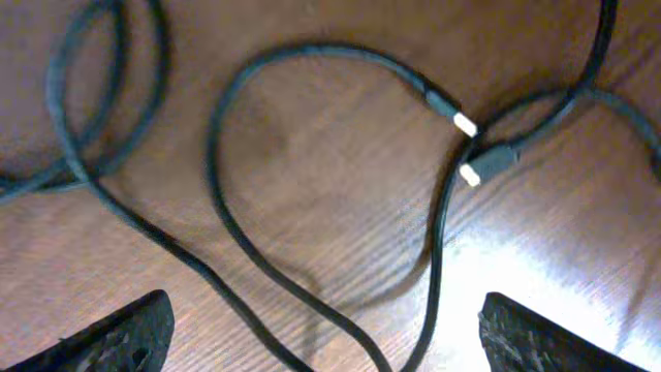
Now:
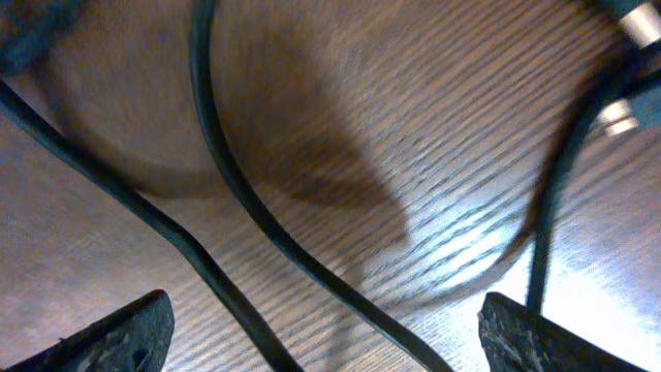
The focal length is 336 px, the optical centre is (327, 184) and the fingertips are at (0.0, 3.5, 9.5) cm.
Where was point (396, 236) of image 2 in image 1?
[341, 258]
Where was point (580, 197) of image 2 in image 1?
[457, 227]
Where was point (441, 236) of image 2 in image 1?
[372, 256]
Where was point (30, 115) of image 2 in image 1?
[113, 200]
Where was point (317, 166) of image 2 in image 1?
[287, 218]
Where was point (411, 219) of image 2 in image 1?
[350, 246]
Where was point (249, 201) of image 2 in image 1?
[244, 244]
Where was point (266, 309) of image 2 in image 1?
[260, 314]
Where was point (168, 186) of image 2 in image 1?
[192, 237]
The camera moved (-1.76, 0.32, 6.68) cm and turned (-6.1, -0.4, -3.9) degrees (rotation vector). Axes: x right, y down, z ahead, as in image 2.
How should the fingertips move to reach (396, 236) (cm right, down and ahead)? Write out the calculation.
Match in image 1: (341, 258)
Lens distortion: small
Without the rotation = (341, 258) rotated by (6.1, 0.4, 3.9) degrees = (339, 222)
Shift in x = 339 - 396 = -57 px
Pixels from centre = 339 - 327 = 12 px
Depth = (focal length * move right - pixels from centre * move ahead) / shift = (336 * (-1.76) - 12 * 6.68) / (-57) = (-591.36 - 80.16) / (-57) = -671.52 / (-57) = 11.8 cm
Right of the camera = (x - centre x) * depth / focal length = (396 - 327) * 11.8 / 336 = 2.4 cm
Down from the camera = (y - centre y) * depth / focal length = (236 - 184) * 11.8 / 336 = 1.8 cm
From the fingertips = (right, down, depth) - fingertips = (2.4, 1.8, 11.8) - (0.0, 3.5, 9.5) = (2.4, -1.7, 2.3) cm
Between the fingers? no
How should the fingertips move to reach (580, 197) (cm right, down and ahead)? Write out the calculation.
Match in image 1: (457, 227)
Lens distortion: small
Without the rotation = (457, 227) rotated by (6.1, 0.4, 3.9) degrees = (456, 200)
Shift in x = 456 - 580 = -124 px
Pixels from centre = 456 - 327 = 129 px
Depth = (focal length * move right - pixels from centre * move ahead) / shift = (336 * (-1.76) - 129 * 6.68) / (-124) = (-591.36 - 861.72) / (-124) = -1453.08 / (-124) = 11.7 cm
Right of the camera = (x - centre x) * depth / focal length = (580 - 327) * 11.7 / 336 = 8.8 cm
Down from the camera = (y - centre y) * depth / focal length = (197 - 184) * 11.7 / 336 = 0.5 cm
From the fingertips = (right, down, depth) - fingertips = (8.8, 0.5, 11.7) - (0.0, 3.5, 9.5) = (8.8, -3.0, 2.2) cm
Between the fingers? no
